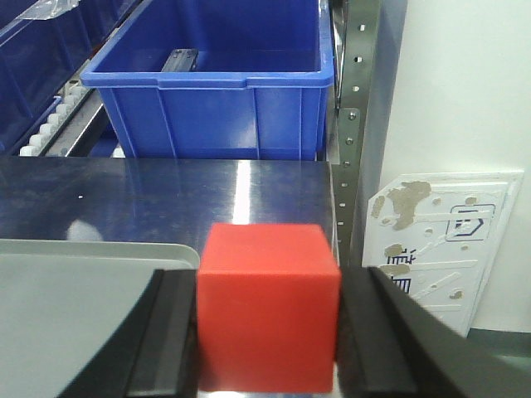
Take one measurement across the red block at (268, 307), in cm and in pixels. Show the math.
Real size ≈ 3.3 cm
Endpoints: (196, 307), (337, 308)
Size in pixels = √((337 - 196)² + (308 - 307)²) = 141 px
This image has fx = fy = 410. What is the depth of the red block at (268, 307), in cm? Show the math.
Depth = focal length · real size / size in pixels = 410 · 3.3 / 141 = 9.6 cm
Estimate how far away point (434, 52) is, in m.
0.733
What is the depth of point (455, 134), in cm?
81.5
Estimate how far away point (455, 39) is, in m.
0.716
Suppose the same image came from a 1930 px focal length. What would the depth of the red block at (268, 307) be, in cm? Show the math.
Depth = focal length · real size / size in pixels = 1930 · 3.3 / 141 = 45.2 cm
